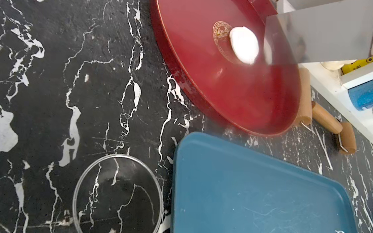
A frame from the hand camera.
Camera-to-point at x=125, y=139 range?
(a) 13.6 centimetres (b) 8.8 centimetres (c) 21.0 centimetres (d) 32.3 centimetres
(c) 21.0 centimetres

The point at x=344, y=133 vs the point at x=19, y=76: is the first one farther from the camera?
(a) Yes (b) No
(a) Yes

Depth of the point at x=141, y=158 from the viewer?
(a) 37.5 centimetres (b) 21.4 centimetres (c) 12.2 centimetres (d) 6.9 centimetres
(b) 21.4 centimetres

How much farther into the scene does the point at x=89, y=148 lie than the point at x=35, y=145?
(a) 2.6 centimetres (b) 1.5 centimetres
(a) 2.6 centimetres

